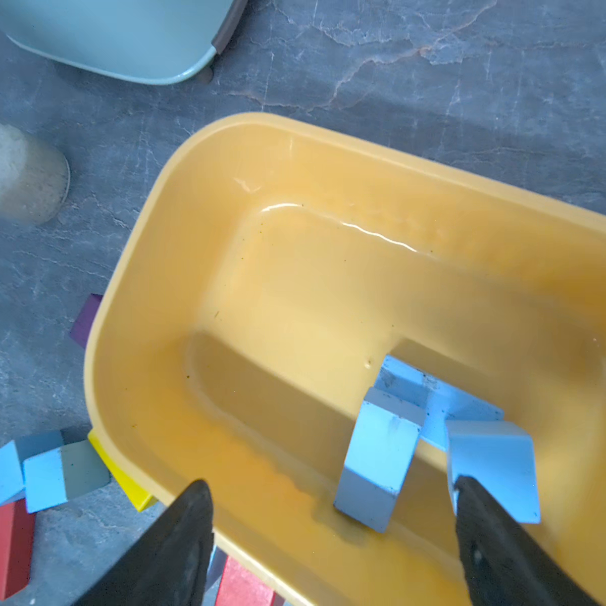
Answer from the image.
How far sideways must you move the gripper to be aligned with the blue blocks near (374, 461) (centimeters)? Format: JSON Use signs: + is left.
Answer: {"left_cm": -1.9}
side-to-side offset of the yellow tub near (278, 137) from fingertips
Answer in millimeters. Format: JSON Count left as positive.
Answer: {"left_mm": 27}
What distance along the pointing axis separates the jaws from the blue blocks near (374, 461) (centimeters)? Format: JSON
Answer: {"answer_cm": 4.9}
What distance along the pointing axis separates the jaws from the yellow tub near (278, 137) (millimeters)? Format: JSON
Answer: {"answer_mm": 112}
